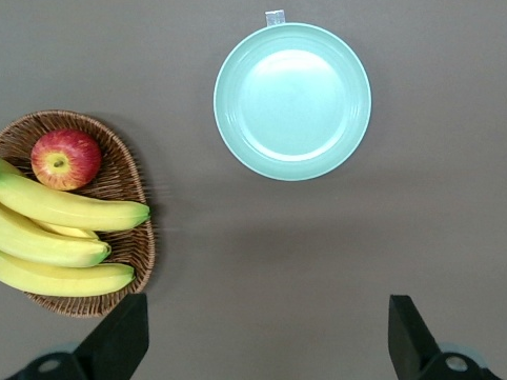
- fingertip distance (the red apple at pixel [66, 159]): 16.2in.
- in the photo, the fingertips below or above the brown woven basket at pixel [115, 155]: Below.
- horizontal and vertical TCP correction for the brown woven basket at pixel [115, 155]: 8.8in to the left, then 0.9in up.
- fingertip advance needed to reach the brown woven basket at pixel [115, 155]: 14.3in.
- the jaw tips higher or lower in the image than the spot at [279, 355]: Higher.
